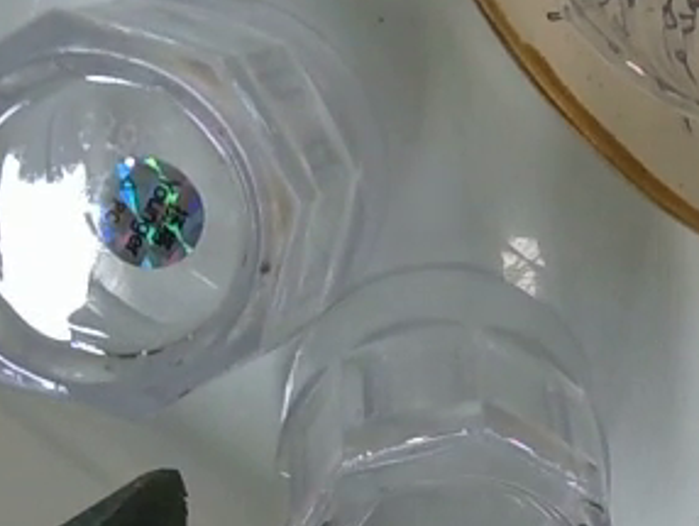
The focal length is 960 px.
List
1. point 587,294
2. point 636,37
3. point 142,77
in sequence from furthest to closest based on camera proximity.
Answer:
point 587,294 → point 636,37 → point 142,77

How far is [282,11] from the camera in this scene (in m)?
0.179

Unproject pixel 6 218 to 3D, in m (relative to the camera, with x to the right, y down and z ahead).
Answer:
(-0.040, -0.005, 0.119)

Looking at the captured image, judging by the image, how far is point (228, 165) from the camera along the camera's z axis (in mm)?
116

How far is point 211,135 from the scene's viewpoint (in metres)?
0.116

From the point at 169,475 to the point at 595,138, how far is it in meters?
0.087

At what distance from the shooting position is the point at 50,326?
0.121 meters

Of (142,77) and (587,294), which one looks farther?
(587,294)

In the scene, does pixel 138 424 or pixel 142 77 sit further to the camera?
pixel 138 424

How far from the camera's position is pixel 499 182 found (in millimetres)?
182

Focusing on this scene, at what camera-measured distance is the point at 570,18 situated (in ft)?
0.511

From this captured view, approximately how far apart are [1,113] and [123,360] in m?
0.032

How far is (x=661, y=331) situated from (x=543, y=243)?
30mm

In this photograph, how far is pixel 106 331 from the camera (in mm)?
121

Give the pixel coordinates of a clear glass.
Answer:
[453,514]

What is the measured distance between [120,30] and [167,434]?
9.8 cm

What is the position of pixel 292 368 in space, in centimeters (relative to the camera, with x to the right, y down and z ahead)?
(-1.1, 2.1, 19.0)

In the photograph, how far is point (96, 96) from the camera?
11.5cm
